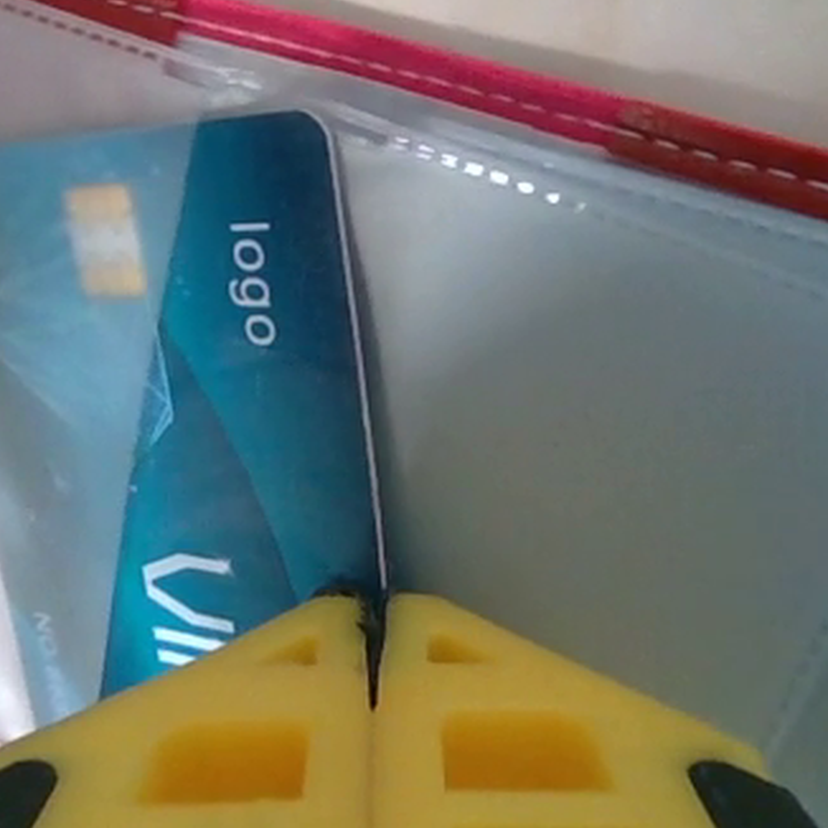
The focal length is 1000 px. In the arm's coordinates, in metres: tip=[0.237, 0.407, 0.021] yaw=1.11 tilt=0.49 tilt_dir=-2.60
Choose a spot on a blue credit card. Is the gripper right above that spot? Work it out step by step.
Blue credit card: at (237, 420)
Spot straight below the gripper: (417, 602)
Gap right in the image ≈ -0.017 m
Gap up in the image ≈ 0.019 m
Image right, in the arm's axes = (cos(yaw), sin(yaw)) = (cos(1.11), sin(1.11)) = (0.445, 0.896)
Image up, in the arm's axes = (-sin(yaw), cos(yaw)) = (-0.896, 0.445)
Move = gap right × image right + gap up × image up = -0.017 × (0.445, 0.896) + 0.019 × (-0.896, 0.445) = (-0.025, -0.007) m
New position = tip + move = (0.237, 0.407) + (-0.025, -0.007) = (0.212, 0.400) m
Length of the move = √((-0.025)² + (-0.007)²) = 0.026 m
Lined up (within 0.02 m)? 0.026 ≥ 0.02, so no
